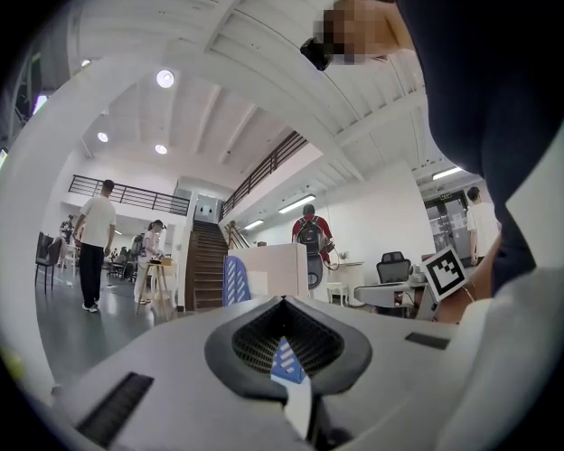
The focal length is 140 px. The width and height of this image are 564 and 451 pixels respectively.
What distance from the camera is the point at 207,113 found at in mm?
4117

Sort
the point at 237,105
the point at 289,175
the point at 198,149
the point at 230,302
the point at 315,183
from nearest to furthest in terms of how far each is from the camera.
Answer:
the point at 230,302 < the point at 289,175 < the point at 315,183 < the point at 237,105 < the point at 198,149

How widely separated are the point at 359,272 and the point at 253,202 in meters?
2.901

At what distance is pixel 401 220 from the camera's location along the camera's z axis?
1.970 m

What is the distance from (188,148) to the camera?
571.9cm

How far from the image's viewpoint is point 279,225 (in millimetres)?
4628

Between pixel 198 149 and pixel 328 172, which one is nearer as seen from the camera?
pixel 328 172

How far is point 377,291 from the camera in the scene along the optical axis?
0.593 ft

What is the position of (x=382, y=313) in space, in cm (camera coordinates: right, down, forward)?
(16.8, 14.7, 17.3)

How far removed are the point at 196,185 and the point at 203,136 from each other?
257.1 centimetres

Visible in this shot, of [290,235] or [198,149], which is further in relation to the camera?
[198,149]

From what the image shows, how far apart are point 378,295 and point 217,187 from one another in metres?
8.035

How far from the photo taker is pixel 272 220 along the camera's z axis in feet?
16.432

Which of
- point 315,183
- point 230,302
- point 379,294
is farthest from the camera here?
point 315,183

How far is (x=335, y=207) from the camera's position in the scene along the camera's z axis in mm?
3095

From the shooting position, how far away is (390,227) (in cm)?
211.0

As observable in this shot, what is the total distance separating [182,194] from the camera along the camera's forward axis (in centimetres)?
620.9

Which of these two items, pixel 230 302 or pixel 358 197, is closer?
pixel 230 302

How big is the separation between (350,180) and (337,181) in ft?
0.977

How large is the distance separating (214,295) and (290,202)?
3040mm

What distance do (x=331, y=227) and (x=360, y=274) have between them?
4.289 ft

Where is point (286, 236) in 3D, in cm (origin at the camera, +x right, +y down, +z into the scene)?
(12.8, 34.5, 429.1)

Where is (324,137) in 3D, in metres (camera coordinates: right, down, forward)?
(0.570, -1.198, 1.631)
